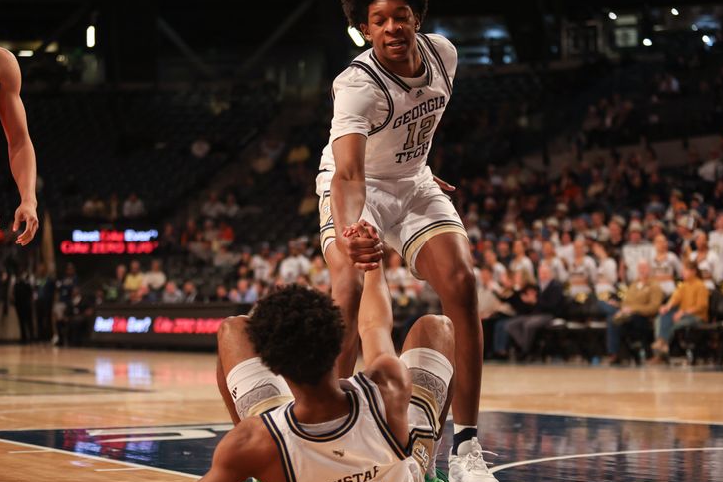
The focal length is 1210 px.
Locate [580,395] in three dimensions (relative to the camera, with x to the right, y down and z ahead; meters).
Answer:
(1.91, 1.35, 10.59)

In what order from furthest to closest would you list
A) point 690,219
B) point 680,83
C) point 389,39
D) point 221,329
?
1. point 680,83
2. point 690,219
3. point 389,39
4. point 221,329

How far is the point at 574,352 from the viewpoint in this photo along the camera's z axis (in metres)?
16.1

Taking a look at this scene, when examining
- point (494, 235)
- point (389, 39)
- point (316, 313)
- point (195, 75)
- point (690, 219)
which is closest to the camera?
point (316, 313)

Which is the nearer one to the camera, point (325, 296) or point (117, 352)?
point (325, 296)

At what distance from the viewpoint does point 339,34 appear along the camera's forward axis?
29372 mm

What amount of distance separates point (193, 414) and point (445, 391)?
5563mm

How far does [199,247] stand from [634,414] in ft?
54.7

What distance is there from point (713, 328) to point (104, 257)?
1597 centimetres

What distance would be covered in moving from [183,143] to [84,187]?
118 inches

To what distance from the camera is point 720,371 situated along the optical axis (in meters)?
13.7

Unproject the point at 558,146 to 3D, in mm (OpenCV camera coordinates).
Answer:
(4077, -1956, 25053)

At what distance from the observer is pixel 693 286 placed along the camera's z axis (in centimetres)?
1418

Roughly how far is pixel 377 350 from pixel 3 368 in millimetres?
12460

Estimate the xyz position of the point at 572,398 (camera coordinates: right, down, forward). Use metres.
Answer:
(1.79, 1.33, 10.27)

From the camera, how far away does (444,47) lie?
557 cm

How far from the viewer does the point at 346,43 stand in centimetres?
2973

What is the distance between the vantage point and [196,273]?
918 inches

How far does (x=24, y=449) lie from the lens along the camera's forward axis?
22.2 ft

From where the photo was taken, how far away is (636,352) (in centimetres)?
1520

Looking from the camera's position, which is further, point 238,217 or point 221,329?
point 238,217

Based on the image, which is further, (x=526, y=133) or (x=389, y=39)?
(x=526, y=133)

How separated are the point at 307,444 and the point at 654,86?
896 inches
